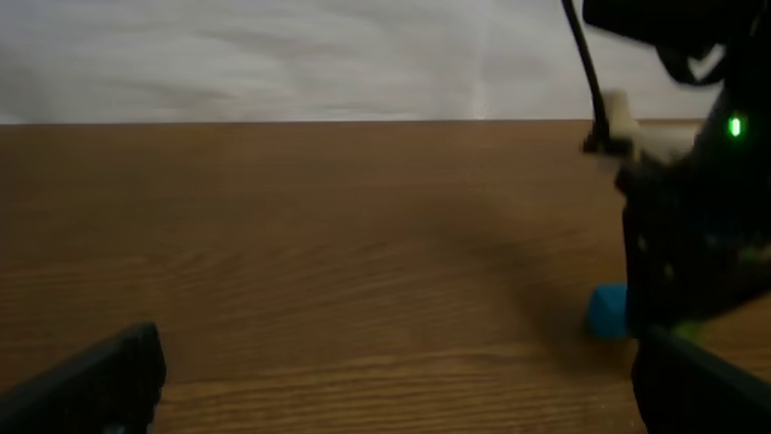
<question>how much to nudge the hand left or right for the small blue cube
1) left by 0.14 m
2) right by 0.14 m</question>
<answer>2) right by 0.14 m</answer>
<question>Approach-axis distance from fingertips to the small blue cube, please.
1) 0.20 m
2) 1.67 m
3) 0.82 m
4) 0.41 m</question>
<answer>1) 0.20 m</answer>
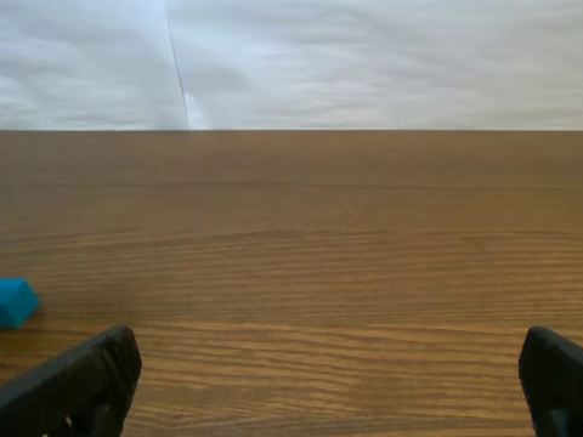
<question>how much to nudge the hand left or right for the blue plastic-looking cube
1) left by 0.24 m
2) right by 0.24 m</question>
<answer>1) left by 0.24 m</answer>
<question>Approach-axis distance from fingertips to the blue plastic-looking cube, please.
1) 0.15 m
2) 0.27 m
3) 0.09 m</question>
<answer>1) 0.15 m</answer>
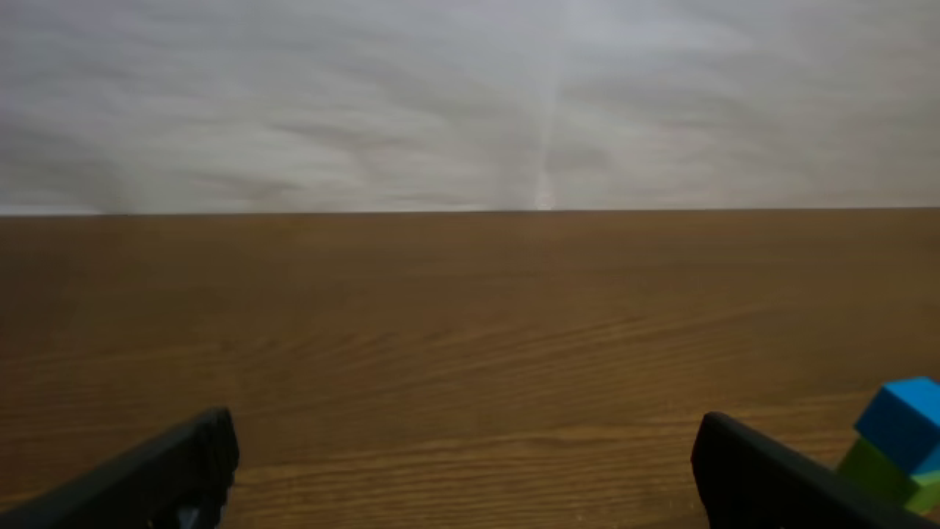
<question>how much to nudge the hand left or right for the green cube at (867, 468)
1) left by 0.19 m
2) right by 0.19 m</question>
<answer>2) right by 0.19 m</answer>
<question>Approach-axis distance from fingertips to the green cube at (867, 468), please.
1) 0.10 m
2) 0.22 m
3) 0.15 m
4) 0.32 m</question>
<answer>1) 0.10 m</answer>
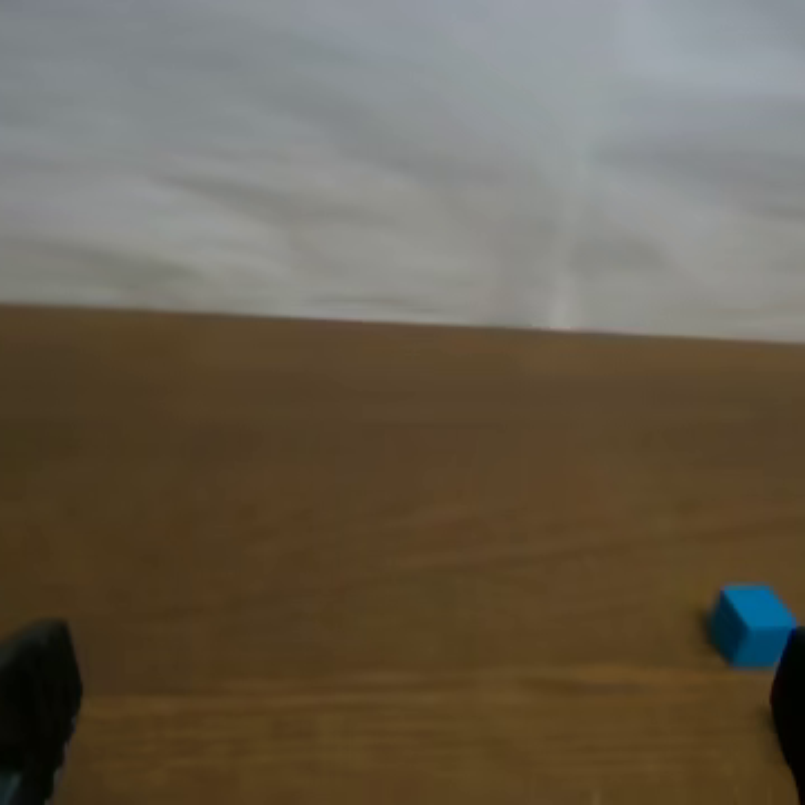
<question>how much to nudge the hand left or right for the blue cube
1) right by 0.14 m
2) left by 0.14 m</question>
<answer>1) right by 0.14 m</answer>
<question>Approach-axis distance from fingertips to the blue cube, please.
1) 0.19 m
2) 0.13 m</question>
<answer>1) 0.19 m</answer>
